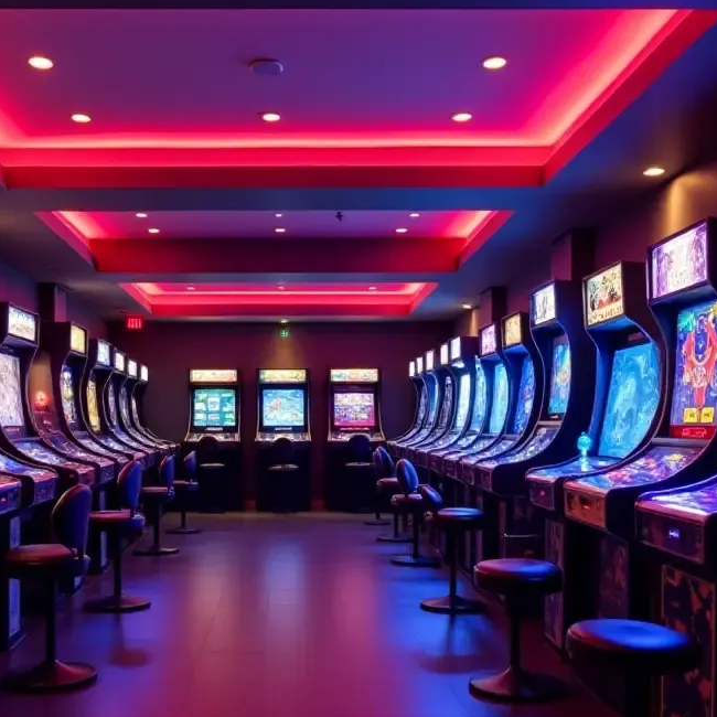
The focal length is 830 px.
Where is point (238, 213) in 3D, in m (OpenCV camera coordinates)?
(-1.02, -1.22, 7.21)

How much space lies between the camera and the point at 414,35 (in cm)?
403

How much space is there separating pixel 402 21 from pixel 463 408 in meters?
5.62

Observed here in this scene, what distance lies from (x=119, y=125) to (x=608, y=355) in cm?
321

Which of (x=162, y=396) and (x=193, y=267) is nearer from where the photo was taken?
(x=193, y=267)

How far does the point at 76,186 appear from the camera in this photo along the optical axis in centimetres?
531

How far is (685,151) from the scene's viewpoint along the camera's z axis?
4.63 meters

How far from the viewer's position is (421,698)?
3.56 metres

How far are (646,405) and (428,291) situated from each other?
18.2ft

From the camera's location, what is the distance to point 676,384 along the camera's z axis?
12.9 feet

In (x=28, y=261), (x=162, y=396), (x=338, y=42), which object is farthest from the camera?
(x=162, y=396)

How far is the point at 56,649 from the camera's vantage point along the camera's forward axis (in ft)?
14.0

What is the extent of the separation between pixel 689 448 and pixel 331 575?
362 cm

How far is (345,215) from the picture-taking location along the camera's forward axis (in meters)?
7.37

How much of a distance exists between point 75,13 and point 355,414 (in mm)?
8526

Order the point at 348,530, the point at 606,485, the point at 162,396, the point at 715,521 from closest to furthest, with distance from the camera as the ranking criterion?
the point at 715,521 → the point at 606,485 → the point at 348,530 → the point at 162,396

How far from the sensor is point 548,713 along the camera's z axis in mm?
3418

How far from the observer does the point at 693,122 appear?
4225 millimetres

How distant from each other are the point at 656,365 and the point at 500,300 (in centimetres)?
477

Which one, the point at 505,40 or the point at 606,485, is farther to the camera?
the point at 505,40

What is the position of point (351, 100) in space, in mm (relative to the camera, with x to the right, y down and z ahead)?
(-47, -1429, 4831)

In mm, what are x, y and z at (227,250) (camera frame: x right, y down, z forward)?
(-1294, -1047, 8303)
